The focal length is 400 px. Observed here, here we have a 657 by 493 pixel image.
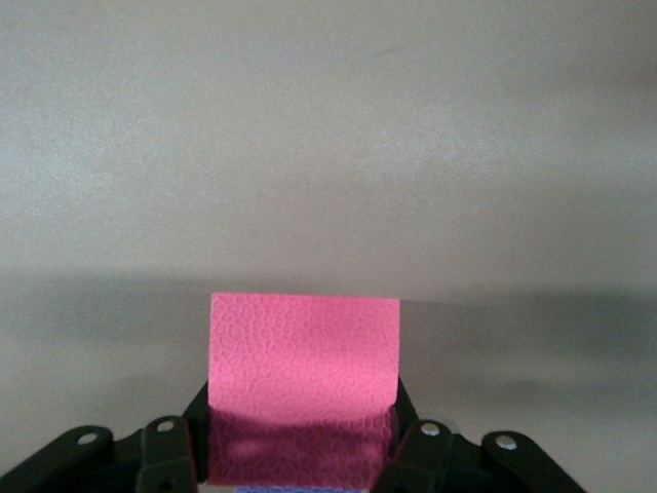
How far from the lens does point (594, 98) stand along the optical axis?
0.189 m

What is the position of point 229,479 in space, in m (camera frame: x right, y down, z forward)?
(-0.032, 0.070, 0.122)

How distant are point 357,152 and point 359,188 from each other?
0.017 meters

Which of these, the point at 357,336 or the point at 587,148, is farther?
the point at 587,148

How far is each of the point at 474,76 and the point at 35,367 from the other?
25.7 centimetres

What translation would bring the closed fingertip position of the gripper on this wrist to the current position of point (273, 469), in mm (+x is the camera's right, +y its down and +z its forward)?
(-8, 5, -42)

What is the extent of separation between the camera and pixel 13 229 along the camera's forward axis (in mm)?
192

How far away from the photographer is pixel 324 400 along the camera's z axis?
0.125m

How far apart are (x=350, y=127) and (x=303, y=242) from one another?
2.34 inches

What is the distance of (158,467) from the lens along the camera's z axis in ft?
0.299

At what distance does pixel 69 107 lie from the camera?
0.189 metres

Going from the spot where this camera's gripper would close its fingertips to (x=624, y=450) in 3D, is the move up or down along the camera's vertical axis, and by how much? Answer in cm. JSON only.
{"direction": "down", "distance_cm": 3.8}

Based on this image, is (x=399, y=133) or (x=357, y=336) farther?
(x=399, y=133)

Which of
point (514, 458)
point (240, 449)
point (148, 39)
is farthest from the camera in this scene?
point (148, 39)

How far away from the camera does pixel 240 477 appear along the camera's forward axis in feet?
0.400

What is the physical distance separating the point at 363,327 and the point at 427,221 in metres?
0.083

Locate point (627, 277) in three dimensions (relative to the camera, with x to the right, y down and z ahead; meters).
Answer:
(0.145, 0.013, 0.193)

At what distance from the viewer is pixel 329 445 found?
0.124 m

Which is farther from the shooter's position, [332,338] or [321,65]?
[321,65]

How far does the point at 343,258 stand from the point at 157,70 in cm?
12.6

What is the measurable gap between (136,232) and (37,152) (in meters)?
0.061

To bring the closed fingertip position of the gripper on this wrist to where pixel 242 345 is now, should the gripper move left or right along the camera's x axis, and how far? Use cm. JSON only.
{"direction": "left", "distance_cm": 1.8}

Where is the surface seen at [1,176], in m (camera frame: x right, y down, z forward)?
(-0.159, -0.036, 0.190)

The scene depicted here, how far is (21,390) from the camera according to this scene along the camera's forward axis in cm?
19.6

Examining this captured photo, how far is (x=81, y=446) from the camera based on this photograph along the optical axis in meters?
0.105

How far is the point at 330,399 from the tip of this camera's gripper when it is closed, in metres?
0.044

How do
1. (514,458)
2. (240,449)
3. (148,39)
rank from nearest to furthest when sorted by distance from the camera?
(514,458)
(240,449)
(148,39)
